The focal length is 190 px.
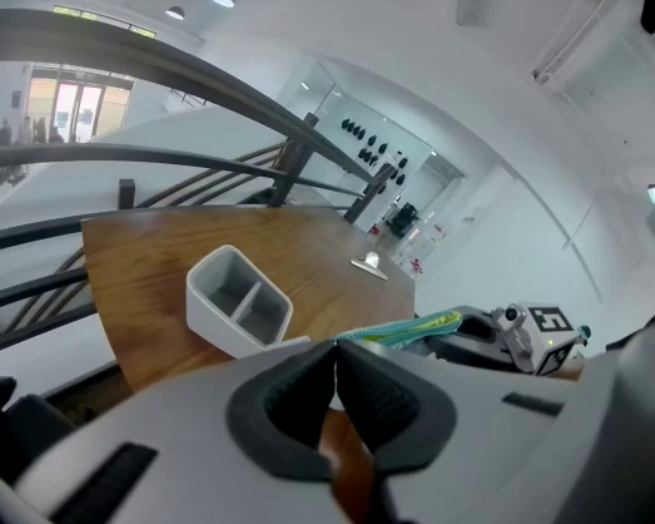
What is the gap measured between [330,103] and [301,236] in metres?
4.57

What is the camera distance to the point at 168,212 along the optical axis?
31.3 cm

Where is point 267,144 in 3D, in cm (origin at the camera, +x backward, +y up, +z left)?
(-219.8, 156.0, 81.8)

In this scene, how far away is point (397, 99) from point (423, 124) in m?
0.77

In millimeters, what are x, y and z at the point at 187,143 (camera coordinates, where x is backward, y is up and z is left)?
(-1365, 1107, 1356)

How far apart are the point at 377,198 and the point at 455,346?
13.292 ft

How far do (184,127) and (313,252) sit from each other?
186.5 centimetres

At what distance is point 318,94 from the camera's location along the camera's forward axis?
321.4 cm

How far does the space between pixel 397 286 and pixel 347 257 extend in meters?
0.26

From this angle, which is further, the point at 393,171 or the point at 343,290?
the point at 393,171

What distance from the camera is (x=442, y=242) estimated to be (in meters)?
2.58

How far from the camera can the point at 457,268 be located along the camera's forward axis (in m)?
1.92

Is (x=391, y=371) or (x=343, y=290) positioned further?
(x=343, y=290)

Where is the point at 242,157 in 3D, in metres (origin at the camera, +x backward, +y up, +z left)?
(-2.001, 1.267, 1.053)

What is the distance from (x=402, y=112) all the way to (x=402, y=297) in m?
4.08

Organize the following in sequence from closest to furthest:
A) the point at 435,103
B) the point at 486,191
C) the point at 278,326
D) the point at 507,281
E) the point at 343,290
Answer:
the point at 278,326
the point at 343,290
the point at 435,103
the point at 507,281
the point at 486,191

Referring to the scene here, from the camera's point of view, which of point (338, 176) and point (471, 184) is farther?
point (338, 176)

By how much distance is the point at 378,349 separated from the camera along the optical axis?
0.09 m

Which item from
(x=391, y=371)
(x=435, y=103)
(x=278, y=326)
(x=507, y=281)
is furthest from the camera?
(x=507, y=281)

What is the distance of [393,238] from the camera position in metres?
5.34

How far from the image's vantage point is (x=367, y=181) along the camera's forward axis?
1.62 metres

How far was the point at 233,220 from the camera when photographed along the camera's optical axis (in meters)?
0.43

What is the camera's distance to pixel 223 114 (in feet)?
4.75
